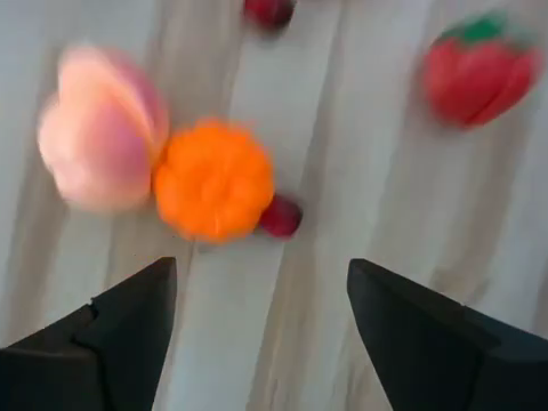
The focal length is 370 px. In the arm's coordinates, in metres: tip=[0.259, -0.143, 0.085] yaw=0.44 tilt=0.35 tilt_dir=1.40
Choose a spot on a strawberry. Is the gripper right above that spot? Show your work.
Strawberry: pixel (480, 70)
Where the gripper would land: (219, 238)
Gap right in the image ≈ 0.108 m
Gap up in the image ≈ 0.075 m
Image right, in the arm's axes = (cos(yaw), sin(yaw)) = (cos(0.44), sin(0.44)) = (0.905, 0.426)
Image up, in the arm's axes = (-sin(yaw), cos(yaw)) = (-0.426, 0.905)
Move = gap right × image right + gap up × image up = 0.108 × (0.905, 0.426) + 0.075 × (-0.426, 0.905) = (0.066, 0.114) m
New position = tip + move = (0.259, -0.143) + (0.066, 0.114) = (0.325, -0.029) m
Distance to move = √(0.066² + 0.114²) = 0.132 m
Lined up (within 0.02 m)? 0.132 ≥ 0.02, so no
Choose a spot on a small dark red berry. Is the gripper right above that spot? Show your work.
Small dark red berry: pixel (281, 215)
Where the gripper would land: (219, 238)
Gap right in the image ≈ 0.026 m
Gap up in the image ≈ 0.012 m
Image right, in the arm's axes = (cos(yaw), sin(yaw)) = (cos(0.44), sin(0.44)) = (0.905, 0.426)
Image up, in the arm's axes = (-sin(yaw), cos(yaw)) = (-0.426, 0.905)
Move = gap right × image right + gap up × image up = 0.026 × (0.905, 0.426) + 0.012 × (-0.426, 0.905) = (0.018, 0.022) m
New position = tip + move = (0.259, -0.143) + (0.018, 0.022) = (0.277, -0.121) m
Distance to move = √(0.018² + 0.022²) = 0.028 m
Lined up (within 0.02 m)? 0.028 ≥ 0.02, so no
